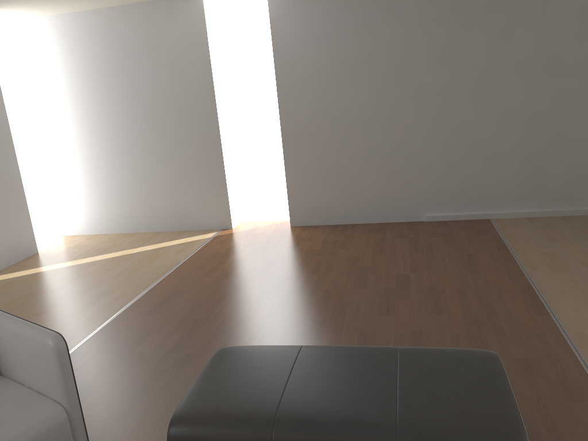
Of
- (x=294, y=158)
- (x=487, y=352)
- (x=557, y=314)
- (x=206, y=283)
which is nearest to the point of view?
(x=487, y=352)

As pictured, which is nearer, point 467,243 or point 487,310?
point 487,310

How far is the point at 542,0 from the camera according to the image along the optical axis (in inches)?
188

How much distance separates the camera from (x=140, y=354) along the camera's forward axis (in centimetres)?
315

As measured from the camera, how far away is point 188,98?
5705 millimetres

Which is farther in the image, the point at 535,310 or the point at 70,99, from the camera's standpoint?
the point at 70,99

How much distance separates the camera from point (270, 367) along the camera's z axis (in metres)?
2.18

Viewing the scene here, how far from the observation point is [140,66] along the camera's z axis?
573cm

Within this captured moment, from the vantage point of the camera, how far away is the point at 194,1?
542 centimetres

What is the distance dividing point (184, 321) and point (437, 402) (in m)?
2.16

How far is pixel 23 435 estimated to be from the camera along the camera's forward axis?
1.86 meters

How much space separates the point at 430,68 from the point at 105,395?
418 cm

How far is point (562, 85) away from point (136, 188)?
4.73m

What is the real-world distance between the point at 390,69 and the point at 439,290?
2556 millimetres

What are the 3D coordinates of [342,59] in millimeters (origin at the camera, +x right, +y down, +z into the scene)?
(502, -1665, 5263)

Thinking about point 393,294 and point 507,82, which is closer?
point 393,294

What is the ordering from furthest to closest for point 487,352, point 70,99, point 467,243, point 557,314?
point 70,99, point 467,243, point 557,314, point 487,352

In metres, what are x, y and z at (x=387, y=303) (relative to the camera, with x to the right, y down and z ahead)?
(0.65, 0.58, 3.54)

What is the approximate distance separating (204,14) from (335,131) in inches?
73.7

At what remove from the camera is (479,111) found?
202 inches

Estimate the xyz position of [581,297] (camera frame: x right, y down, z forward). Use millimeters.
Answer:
(1885, 503, 3339)

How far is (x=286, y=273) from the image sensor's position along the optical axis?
432 centimetres

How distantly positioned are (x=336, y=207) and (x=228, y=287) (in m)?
1.97
